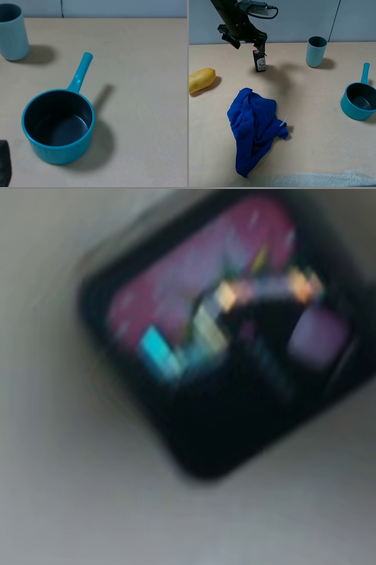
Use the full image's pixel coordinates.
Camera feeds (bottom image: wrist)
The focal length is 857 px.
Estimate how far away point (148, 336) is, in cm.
15.0
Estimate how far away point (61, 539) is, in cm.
23.6
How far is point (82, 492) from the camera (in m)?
0.23
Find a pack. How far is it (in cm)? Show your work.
Pixel: (229, 318)
Edges: (131, 390), (342, 246)
Apparent size = √((342 - 131)² + (390 - 246)²) = 255 px
Actual size ≈ 4.5 cm
Depth = focal length × actual size / apparent size = 857 × 4.5 / 255 = 15.1 cm
